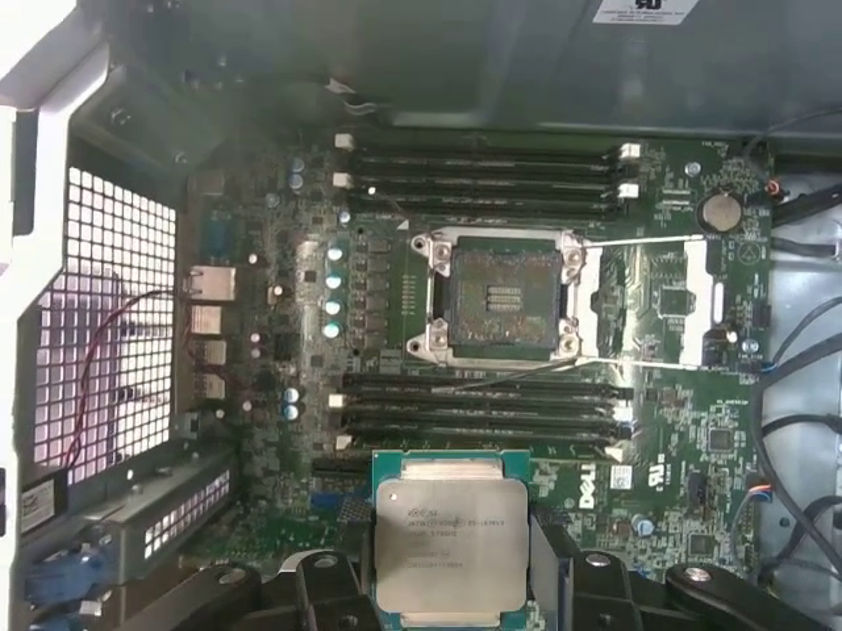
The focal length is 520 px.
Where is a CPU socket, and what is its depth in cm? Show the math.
Location: (507, 296)
Edge pixels: (428, 296), (589, 302)
Apparent size = √((589 − 428)² + (302 − 296)²) = 161 px
True size ≈ 8.5 cm
Depth = focal length × true size / apparent size = 520 × 8.5 / 161 = 27.5 cm
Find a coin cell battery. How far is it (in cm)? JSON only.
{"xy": [717, 209], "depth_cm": 27.6}
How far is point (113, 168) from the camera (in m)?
0.200
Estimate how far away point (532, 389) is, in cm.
28.3
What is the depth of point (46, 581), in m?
0.164
